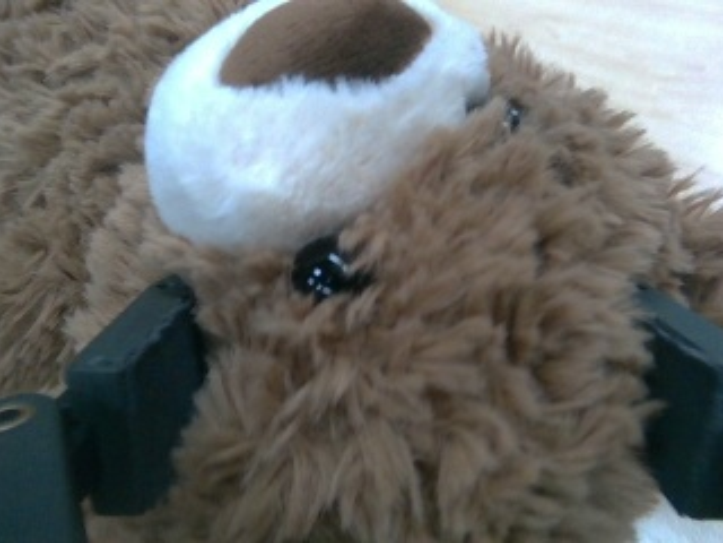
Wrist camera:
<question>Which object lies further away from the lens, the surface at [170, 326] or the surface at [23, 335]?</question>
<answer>The surface at [23, 335].</answer>
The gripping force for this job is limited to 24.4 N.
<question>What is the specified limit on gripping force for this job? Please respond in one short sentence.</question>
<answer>The gripping force is limited to 24.4 N.</answer>
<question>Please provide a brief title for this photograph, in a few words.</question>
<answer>Brown stuffed animal between gripper jaws</answer>
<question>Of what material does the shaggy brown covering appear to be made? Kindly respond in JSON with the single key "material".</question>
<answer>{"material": "synthetic plush fur"}</answer>
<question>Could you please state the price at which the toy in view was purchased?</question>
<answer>The purchase price of the toy cannot be determined from the photograph.</answer>
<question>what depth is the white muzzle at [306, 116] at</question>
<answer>0.078 m.</answer>
